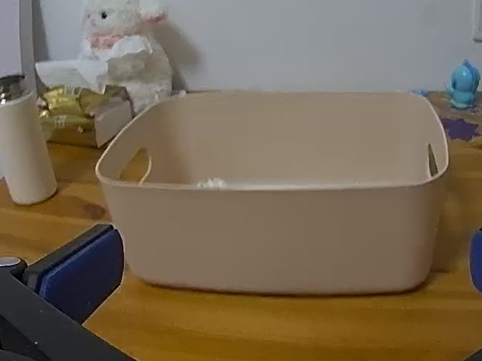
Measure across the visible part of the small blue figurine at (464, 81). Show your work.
Actual size ≈ 7.5 cm
Opposite edges: (459, 109), (468, 62)
Size in pixels = √((468 - 459)² + (109 - 62)²) = 48 px
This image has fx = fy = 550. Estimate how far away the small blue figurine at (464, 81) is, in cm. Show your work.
Distance = focal length · actual size / size in pixels = 550 · 7.5 / 48 = 85.9 cm
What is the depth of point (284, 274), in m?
0.432
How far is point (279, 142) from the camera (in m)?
0.601
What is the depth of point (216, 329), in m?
0.417
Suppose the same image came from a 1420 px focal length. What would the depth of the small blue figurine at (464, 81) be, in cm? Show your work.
Distance = focal length · actual size / size in pixels = 1420 · 7.5 / 48 = 221.9 cm
